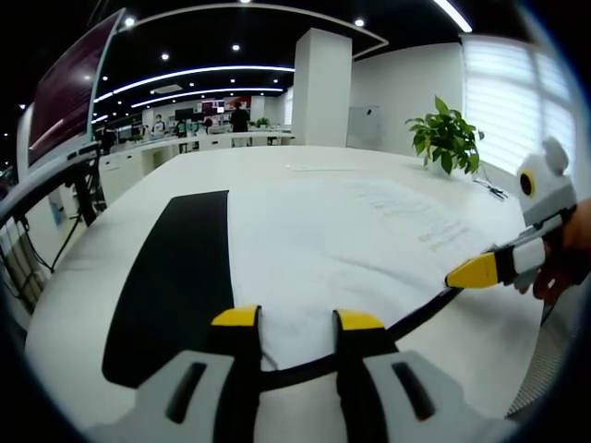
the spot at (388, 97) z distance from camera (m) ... 2.5
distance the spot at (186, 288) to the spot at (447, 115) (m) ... 1.0
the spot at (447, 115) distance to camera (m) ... 0.6
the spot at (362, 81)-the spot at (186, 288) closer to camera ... spot at (186, 288)
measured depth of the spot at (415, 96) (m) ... 2.0
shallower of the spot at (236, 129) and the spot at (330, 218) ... spot at (330, 218)
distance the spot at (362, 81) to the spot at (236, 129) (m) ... 3.0
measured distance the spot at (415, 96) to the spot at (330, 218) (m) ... 3.1
